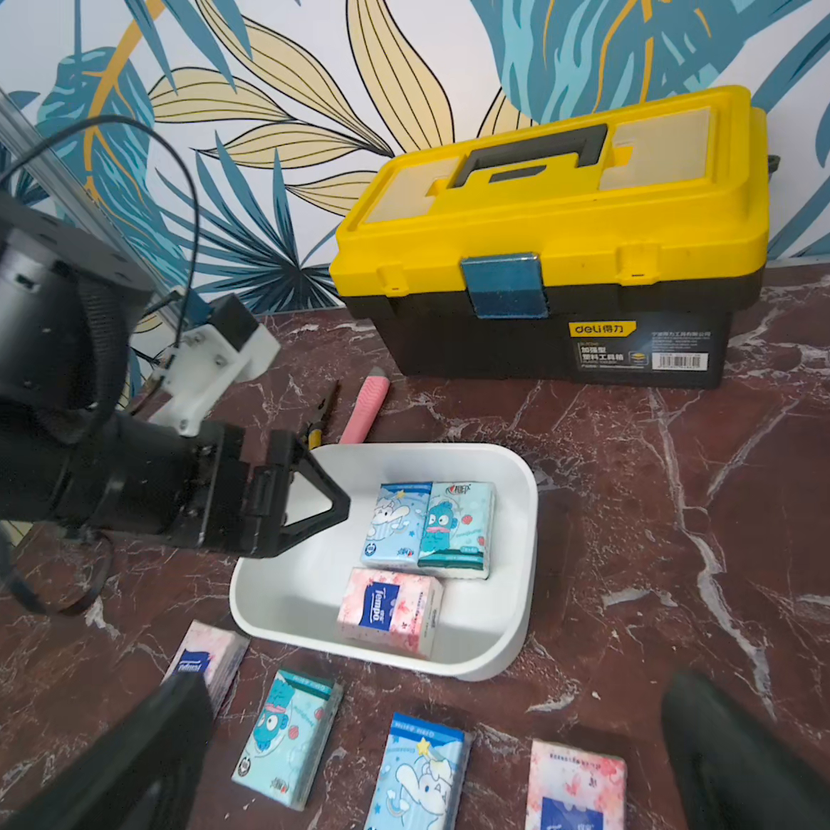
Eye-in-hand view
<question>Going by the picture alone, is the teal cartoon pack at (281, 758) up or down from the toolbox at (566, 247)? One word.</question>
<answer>Down.</answer>
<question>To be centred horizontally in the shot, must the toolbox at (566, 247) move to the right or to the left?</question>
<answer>Left.</answer>
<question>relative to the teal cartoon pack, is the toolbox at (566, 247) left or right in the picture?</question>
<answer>Right.</answer>
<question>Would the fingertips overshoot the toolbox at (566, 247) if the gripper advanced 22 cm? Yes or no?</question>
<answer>No.</answer>
